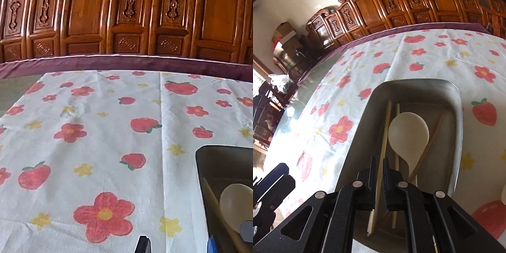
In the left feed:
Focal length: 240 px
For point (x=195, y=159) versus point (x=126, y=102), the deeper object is point (x=126, y=102).
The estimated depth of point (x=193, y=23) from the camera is 115.9 centimetres.
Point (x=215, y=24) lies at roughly 114.4 centimetres from the camera.
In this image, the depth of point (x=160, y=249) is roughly 21.4 centimetres.
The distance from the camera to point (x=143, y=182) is 29.7 centimetres.
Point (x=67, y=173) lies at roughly 31.6 centimetres from the camera.
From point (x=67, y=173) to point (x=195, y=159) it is 17.1 centimetres.
